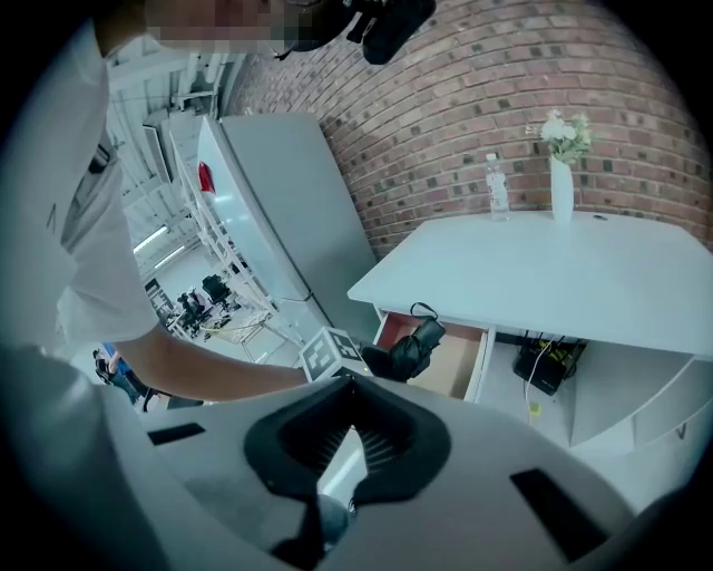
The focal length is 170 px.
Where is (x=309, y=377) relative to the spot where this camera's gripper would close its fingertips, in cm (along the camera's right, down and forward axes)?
(-5.9, 6.9, 10.6)

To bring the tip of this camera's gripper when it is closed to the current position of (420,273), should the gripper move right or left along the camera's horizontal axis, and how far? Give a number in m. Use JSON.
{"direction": "right", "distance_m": 0.165}

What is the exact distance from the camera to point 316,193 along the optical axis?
689 millimetres

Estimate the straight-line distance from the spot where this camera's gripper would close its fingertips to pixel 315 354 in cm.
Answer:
13.4

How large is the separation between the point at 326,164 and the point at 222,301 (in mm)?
4457

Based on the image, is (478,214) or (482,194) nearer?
(482,194)

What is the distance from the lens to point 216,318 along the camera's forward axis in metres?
3.438

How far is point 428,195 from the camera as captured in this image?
0.664 meters

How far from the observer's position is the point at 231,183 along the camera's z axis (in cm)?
45.5

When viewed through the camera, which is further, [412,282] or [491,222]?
[491,222]

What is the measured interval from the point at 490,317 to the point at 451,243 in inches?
12.24

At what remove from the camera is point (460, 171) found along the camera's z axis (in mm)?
520

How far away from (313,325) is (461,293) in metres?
0.687

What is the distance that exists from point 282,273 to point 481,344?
69.3 centimetres

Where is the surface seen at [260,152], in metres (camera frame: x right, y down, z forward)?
(-0.368, -0.522, 0.484)

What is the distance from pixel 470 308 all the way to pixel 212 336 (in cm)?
415.5

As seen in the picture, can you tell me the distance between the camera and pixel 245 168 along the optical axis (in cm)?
46.0

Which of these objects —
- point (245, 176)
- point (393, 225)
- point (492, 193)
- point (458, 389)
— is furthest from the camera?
point (393, 225)

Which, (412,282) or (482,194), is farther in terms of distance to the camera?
(482,194)

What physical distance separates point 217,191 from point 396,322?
3.004 feet

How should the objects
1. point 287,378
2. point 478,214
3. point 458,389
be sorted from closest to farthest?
1. point 287,378
2. point 458,389
3. point 478,214

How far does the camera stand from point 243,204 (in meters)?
0.492

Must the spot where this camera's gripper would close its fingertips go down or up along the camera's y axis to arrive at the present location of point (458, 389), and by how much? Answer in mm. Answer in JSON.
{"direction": "down", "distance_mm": 212}

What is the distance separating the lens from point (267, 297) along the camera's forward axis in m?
1.054

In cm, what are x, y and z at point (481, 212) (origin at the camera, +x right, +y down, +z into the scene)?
(51.3, -31.4, 56.3)

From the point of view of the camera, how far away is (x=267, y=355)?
1567 millimetres

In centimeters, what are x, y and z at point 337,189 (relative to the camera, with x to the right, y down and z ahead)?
(-9.9, -50.2, 77.1)
